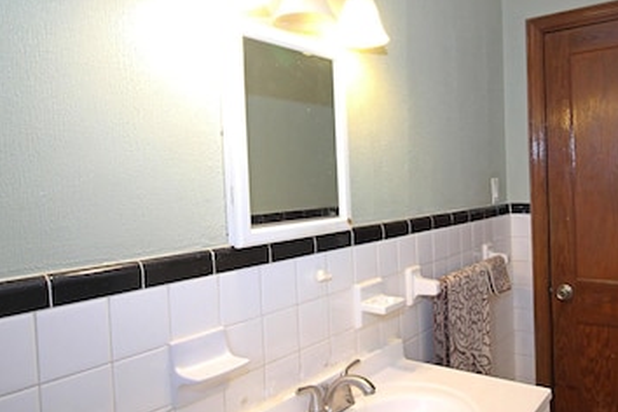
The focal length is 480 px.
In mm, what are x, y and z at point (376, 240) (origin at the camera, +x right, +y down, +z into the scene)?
(207, 101, 1420)

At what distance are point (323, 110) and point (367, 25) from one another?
248 millimetres

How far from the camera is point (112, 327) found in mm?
910

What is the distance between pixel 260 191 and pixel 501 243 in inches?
53.0

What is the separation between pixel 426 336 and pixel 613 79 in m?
1.32

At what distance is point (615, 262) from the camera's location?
1.86 meters

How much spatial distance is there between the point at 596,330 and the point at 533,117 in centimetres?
97

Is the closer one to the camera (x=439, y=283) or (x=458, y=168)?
(x=439, y=283)

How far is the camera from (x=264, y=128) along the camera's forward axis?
1174mm

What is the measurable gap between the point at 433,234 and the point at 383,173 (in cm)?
33

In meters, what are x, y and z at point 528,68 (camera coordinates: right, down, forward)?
(0.99, -0.62, 2.05)

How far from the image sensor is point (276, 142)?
1201 mm

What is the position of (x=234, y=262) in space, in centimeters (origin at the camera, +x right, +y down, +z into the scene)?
(-15, 12, 109)

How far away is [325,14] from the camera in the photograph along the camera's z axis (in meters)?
1.12

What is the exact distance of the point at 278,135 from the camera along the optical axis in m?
1.21

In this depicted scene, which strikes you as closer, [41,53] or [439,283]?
[41,53]

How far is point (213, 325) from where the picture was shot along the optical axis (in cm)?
105

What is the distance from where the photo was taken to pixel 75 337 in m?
0.87

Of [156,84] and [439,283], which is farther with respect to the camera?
[439,283]

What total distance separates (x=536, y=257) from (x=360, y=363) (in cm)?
115

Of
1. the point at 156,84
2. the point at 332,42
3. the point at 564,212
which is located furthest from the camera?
the point at 564,212

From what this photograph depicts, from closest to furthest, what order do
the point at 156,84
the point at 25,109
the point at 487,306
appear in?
the point at 25,109
the point at 156,84
the point at 487,306

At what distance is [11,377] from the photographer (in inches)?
31.9
